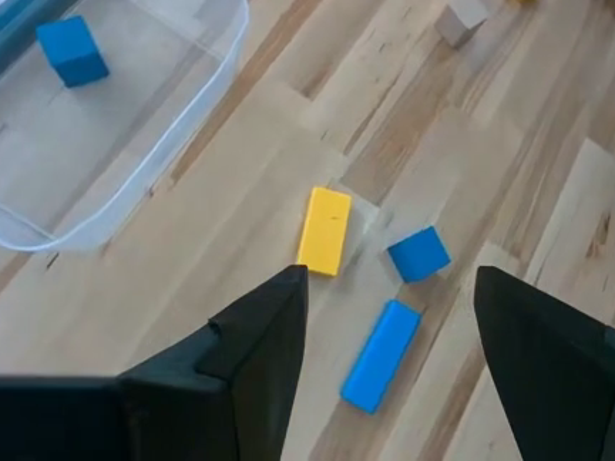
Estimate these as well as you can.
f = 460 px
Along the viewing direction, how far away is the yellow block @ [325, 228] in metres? ~0.331 meters
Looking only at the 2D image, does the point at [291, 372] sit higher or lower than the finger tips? lower
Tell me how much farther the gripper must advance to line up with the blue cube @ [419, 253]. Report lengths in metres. ~0.202 meters
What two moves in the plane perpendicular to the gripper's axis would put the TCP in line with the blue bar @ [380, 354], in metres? right: 0.006 meters, down: 0.149 meters
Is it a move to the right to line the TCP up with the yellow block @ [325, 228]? no
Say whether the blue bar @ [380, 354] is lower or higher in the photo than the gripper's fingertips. lower
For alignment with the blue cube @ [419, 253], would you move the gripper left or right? right
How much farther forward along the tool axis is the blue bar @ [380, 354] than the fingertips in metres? ~0.169 meters
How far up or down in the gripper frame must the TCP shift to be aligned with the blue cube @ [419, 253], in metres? down: 0.087 meters
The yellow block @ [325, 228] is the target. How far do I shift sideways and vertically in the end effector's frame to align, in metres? left: 0.034 meters, down: 0.070 meters
